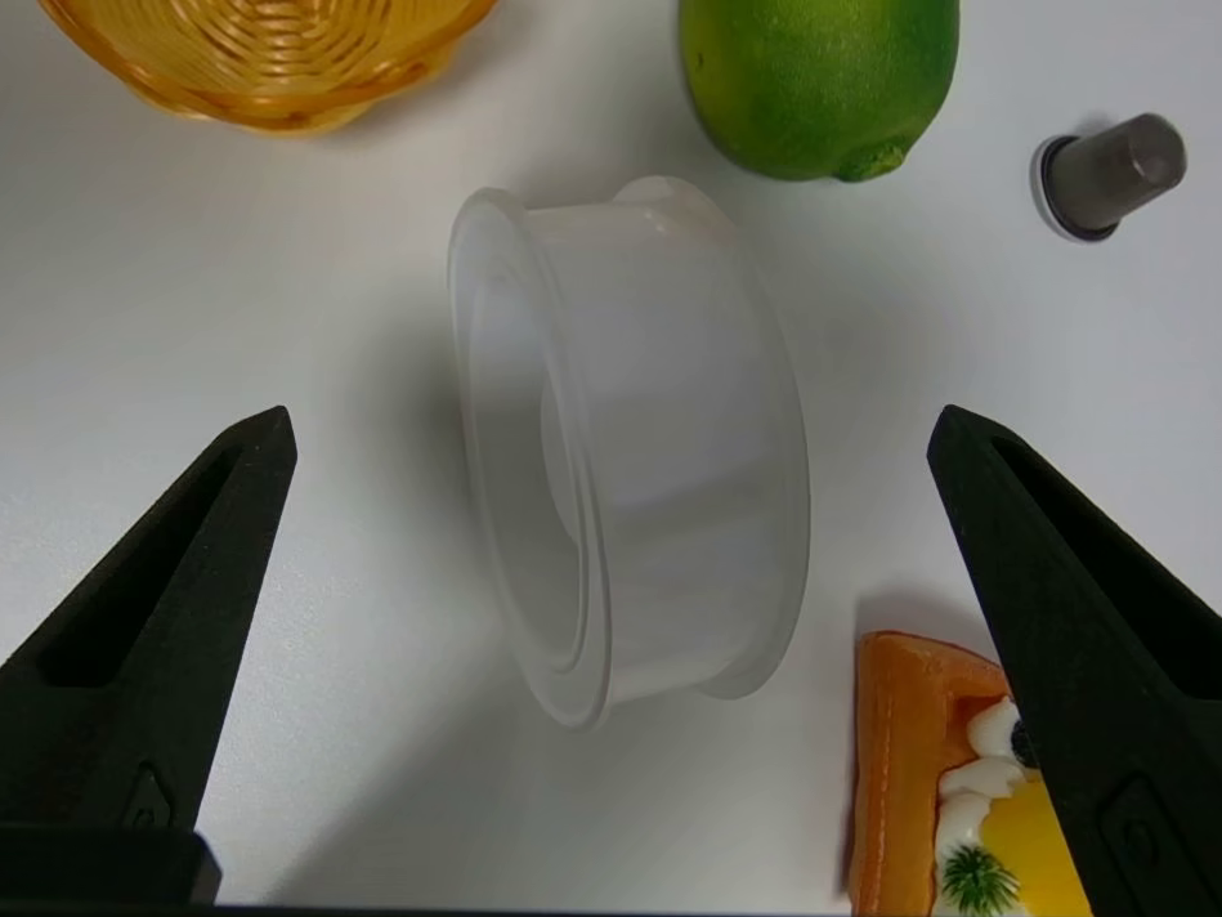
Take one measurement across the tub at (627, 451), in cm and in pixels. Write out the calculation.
Physical span: about 8.7 cm
Edge pixels: (604, 201), (666, 692)
Span in the image = sqrt((666 - 604)^2 + (692 - 201)^2) = 495 px
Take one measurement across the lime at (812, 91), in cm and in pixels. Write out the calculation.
Physical span: about 6.2 cm
Edge pixels: (688, 91), (948, 91)
Span in the image = 948 - 688 = 260 px
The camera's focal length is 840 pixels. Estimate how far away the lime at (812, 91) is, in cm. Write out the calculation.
Distance from the camera = focal length * physical span / span in the image = 840 * 6.2 / 260 = 20.0 cm
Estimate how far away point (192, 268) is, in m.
0.206
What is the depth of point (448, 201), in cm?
22.2
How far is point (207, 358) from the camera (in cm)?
20.7
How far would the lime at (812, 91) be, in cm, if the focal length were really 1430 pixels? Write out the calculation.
Distance from the camera = focal length * physical span / span in the image = 1430 * 6.2 / 260 = 34.1 cm
